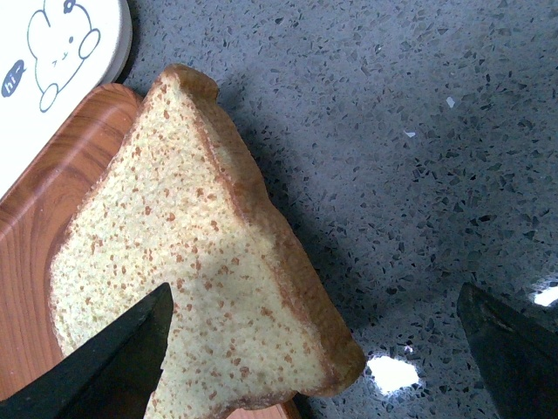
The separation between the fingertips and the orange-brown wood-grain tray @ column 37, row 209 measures 19.6 cm.
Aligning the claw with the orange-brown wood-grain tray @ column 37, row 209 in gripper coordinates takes 15.8 cm left and 3.5 cm down.
